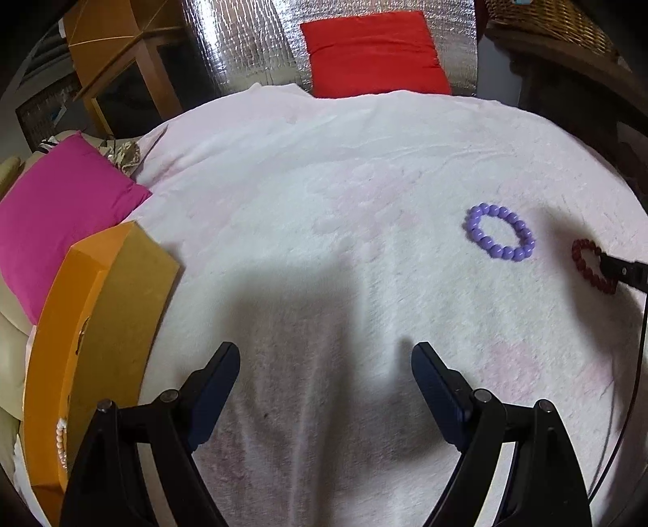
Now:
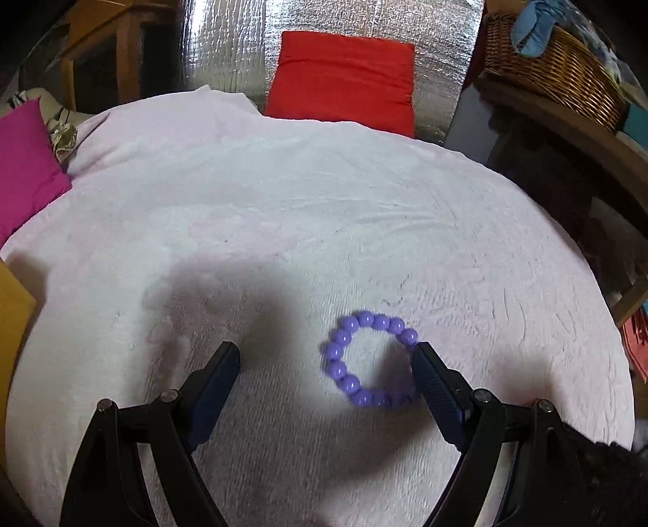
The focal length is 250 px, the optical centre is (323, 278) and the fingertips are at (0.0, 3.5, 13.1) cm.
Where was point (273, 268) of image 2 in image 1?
[415, 189]
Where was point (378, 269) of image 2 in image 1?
[479, 184]
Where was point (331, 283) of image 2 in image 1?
[456, 194]
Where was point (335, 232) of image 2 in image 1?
[443, 165]
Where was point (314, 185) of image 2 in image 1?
[405, 139]
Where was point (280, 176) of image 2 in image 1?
[376, 136]
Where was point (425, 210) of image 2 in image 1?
[491, 147]
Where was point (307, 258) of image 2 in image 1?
[433, 182]
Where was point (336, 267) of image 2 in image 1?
[454, 184]
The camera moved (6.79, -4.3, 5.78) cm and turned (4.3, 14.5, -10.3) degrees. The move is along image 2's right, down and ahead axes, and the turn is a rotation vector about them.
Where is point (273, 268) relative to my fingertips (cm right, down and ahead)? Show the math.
Match in image 1: (415, 189)
Lens distortion: too large to triangulate
Depth ≈ 15.5 cm
Right of the camera = (x - centre x) * depth / focal length = (273 - 323) * 15.5 / 250 = -3.1 cm
Down from the camera = (y - centre y) * depth / focal length = (268 - 278) * 15.5 / 250 = -0.6 cm
Offset = (right, down, depth) - fingertips = (-3.1, -0.6, 15.5) - (0.0, 3.5, 13.1) = (-3.1, -4.1, 2.4) cm
Between the fingers? no
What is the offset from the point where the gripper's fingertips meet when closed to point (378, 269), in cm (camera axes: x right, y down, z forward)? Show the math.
Match in image 1: (479, 184)
Lens distortion: too large to triangulate
Depth ≈ 16.4 cm
Right of the camera = (x - centre x) * depth / focal length = (378 - 323) * 16.4 / 250 = 3.6 cm
Down from the camera = (y - centre y) * depth / focal length = (269 - 278) * 16.4 / 250 = -0.6 cm
Offset = (right, down, depth) - fingertips = (3.6, -0.6, 16.4) - (0.0, 3.5, 13.1) = (3.6, -4.1, 3.3) cm
Between the fingers? no
